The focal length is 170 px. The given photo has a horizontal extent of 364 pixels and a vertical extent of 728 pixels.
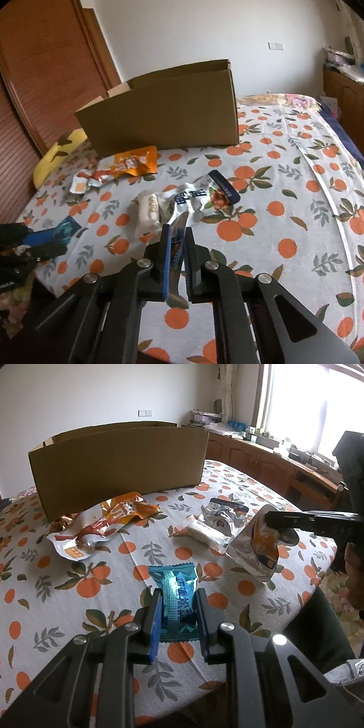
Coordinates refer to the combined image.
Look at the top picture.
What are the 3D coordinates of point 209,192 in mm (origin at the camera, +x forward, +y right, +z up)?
(186, 30, -12)

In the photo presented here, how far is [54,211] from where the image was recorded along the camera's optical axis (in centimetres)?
26.0

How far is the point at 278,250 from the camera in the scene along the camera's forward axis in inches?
5.27

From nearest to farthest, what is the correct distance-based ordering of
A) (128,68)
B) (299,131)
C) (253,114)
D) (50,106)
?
(299,131) → (253,114) → (50,106) → (128,68)

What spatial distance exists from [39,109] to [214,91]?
889mm

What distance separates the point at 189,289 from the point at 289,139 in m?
0.28

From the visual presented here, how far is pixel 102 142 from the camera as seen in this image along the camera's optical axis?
0.33m

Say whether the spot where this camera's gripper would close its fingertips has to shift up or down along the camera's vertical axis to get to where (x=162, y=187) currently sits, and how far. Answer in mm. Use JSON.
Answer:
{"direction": "up", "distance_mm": 31}

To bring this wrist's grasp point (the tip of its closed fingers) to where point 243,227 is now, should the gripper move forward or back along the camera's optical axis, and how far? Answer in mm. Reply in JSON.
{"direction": "forward", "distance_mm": 35}

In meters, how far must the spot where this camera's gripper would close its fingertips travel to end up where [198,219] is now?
0.05

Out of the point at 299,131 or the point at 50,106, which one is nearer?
the point at 299,131

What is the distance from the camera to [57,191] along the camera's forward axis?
1.024ft

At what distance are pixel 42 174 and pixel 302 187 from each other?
0.80m

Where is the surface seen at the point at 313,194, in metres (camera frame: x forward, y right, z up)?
(0.163, 0.158, -0.015)

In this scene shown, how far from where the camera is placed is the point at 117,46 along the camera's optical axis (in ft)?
5.10

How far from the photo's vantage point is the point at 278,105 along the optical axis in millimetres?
946

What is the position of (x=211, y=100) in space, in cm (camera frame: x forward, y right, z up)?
(22.3, 4.3, 11.5)

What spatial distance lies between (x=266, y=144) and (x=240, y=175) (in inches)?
3.50

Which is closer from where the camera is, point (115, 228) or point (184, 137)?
point (115, 228)

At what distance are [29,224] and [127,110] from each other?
0.31 metres

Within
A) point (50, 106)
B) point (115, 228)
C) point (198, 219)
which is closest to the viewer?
point (198, 219)

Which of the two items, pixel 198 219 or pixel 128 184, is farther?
pixel 128 184

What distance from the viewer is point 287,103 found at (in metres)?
0.93

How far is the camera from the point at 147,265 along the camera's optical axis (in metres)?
0.07

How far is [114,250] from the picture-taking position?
0.18m

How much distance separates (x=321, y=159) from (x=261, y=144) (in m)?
0.11

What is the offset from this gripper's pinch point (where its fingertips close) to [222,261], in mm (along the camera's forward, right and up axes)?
(14, 41, -33)
